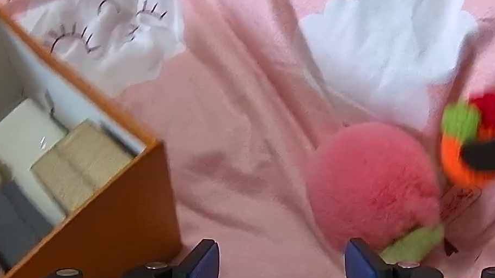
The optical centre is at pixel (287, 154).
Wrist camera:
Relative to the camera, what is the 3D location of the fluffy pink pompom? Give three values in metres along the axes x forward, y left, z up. (0.228, -0.050, -0.016)
